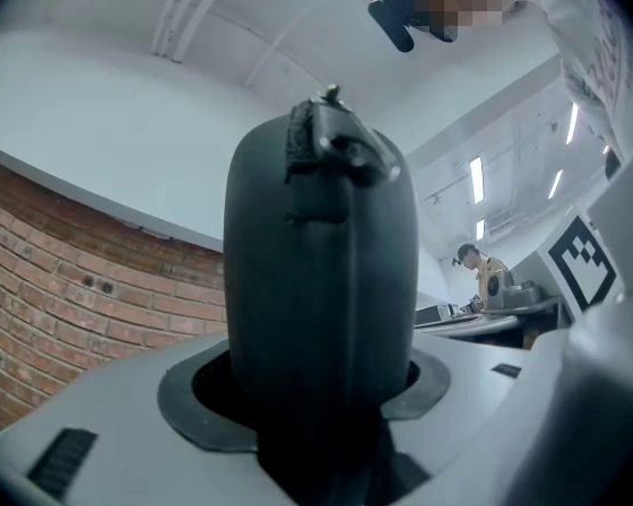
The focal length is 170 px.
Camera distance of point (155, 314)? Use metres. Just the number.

0.404

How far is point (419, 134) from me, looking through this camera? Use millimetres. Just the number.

951

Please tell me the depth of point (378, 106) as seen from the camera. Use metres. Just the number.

1.334

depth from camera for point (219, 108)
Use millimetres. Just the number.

815

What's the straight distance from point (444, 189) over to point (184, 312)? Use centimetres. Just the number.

306.5

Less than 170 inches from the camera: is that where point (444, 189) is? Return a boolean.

true

